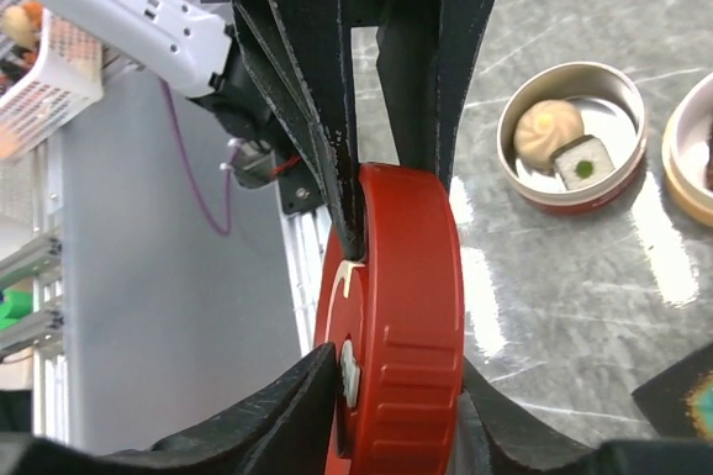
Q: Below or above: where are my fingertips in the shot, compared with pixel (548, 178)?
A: below
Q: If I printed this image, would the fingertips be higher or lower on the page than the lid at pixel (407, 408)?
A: higher
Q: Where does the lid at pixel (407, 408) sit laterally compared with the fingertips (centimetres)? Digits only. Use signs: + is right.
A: 0.6
